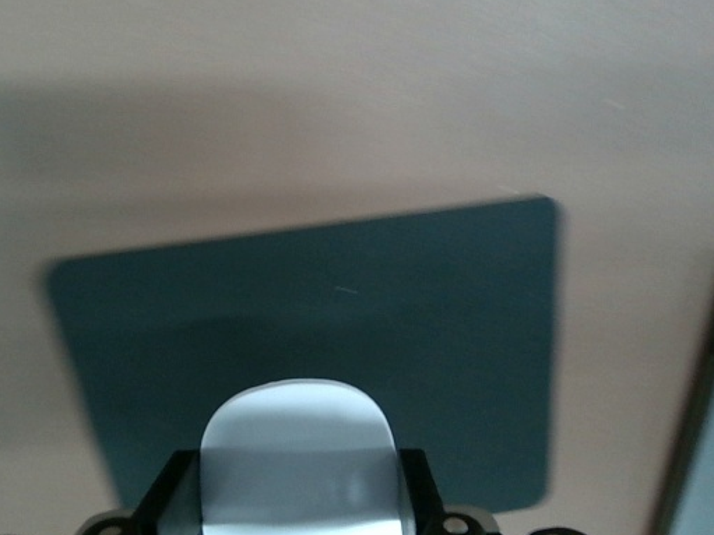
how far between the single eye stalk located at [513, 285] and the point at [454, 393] no single eye stalk in view
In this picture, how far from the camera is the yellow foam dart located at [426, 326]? no yellow foam dart in this image
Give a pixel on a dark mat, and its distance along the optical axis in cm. [442, 334], 24 centimetres
